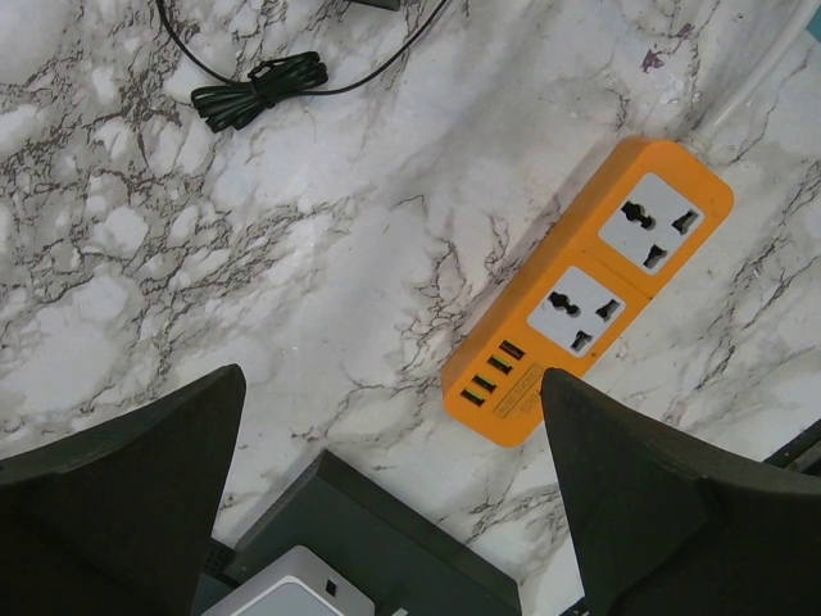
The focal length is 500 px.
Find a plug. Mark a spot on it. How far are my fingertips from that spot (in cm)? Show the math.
Where the fingertips would meet: pixel (391, 378), depth ≈ 14.9 cm
Plug: pixel (651, 204), depth ≈ 21.3 cm
Forward = object depth − fingertip depth = 21.3 − 14.9 = 6.4 cm
Right of the fingertips ≈ 10.8 cm
Down from the fingertips ≈ -6.6 cm
Distance = √(forward² + right² + down²) = √(6.4² + 10.8² + (-6.6)²) = 14.2 cm
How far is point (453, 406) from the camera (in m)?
0.25
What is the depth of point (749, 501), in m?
0.06
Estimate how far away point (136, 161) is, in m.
0.25
